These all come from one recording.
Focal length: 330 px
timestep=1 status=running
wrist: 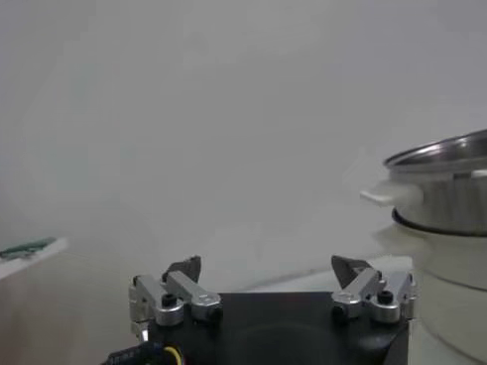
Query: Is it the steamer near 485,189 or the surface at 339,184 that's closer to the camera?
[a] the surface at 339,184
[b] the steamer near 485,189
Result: b
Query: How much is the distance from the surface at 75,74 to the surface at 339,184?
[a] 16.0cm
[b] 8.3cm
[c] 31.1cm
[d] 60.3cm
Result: d
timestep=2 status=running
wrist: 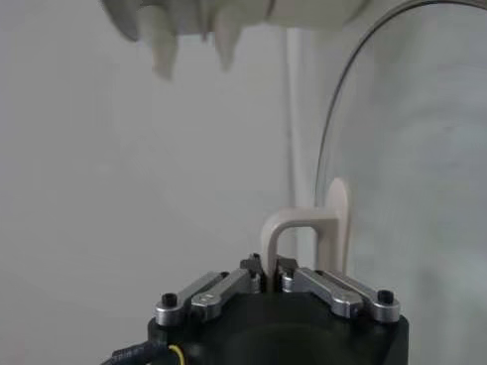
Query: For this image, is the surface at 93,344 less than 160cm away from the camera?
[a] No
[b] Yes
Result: b
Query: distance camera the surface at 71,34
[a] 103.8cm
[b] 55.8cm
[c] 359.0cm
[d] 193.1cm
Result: b
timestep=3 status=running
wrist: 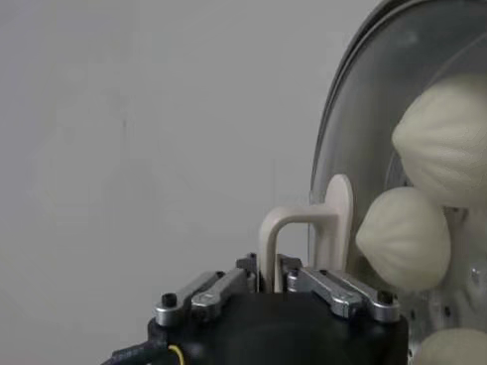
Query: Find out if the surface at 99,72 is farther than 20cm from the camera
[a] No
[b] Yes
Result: b
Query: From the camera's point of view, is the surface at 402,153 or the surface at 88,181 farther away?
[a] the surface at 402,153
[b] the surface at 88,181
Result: b
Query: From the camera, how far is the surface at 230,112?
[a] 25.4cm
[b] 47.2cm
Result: b
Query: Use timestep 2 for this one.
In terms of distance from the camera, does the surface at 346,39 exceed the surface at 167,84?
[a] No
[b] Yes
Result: a
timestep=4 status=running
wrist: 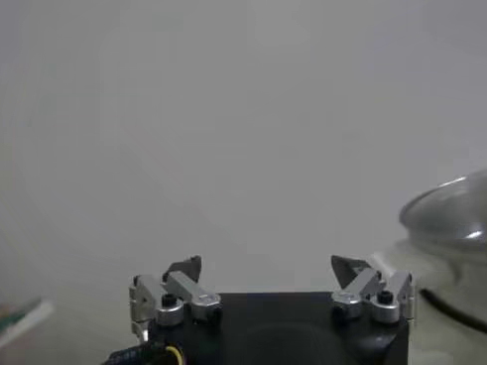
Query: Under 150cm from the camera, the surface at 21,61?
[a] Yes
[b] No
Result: a
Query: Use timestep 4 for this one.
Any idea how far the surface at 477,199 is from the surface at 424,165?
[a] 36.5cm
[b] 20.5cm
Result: b
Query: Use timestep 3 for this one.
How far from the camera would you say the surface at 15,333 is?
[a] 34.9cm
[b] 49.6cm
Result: b
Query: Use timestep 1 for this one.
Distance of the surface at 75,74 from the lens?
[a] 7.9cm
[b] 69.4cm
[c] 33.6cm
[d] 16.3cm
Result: b
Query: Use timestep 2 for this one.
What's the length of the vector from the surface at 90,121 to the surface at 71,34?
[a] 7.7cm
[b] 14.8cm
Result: b
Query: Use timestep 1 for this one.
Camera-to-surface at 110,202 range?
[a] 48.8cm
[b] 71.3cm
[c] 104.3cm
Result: b
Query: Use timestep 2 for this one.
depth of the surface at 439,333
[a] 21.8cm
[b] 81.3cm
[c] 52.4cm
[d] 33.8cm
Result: a
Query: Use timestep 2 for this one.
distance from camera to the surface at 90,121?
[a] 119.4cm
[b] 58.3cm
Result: b
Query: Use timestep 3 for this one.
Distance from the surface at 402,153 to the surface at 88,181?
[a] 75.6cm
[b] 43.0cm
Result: b
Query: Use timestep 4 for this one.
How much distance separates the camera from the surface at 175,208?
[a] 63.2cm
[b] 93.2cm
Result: a
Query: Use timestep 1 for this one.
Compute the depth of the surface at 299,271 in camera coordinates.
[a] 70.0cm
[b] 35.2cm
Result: a
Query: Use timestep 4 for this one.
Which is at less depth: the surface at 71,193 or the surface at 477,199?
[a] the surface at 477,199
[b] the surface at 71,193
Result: a
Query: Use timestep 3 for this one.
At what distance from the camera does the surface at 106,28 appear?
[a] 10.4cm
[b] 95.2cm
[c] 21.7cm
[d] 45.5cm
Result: d
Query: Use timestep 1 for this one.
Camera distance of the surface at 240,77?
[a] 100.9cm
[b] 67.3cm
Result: b
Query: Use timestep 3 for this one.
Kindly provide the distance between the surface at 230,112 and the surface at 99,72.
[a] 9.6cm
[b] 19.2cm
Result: b
